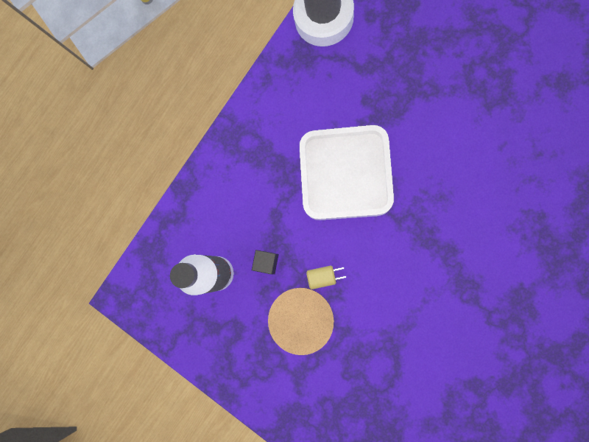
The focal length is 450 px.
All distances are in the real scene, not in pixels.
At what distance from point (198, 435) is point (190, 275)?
1258 millimetres

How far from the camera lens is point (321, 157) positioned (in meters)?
0.672

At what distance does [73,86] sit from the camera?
1.756 metres

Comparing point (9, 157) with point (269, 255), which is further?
point (9, 157)

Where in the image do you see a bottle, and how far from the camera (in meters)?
(202, 274), 0.555 meters

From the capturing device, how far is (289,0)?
5.539ft

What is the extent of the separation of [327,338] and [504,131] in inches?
15.37

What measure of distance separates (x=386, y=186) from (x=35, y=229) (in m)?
1.549

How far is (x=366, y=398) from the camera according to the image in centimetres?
63.4

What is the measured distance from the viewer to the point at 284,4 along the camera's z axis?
168.9 cm

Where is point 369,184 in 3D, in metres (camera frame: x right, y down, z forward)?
(0.109, -0.053, 0.660)

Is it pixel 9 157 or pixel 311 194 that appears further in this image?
pixel 9 157

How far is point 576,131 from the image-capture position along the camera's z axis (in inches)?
25.07

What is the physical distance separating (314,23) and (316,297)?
40.0 centimetres

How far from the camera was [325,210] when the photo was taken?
664 mm

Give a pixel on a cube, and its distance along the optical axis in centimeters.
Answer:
(265,262), 63.9 centimeters

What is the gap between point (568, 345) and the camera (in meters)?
0.611

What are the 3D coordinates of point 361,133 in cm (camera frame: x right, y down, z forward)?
(9.9, -12.8, 66.3)

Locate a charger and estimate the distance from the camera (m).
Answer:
[322, 277], 0.638 m

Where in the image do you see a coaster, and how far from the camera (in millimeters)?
[300, 321], 651 millimeters

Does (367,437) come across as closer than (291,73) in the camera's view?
Yes
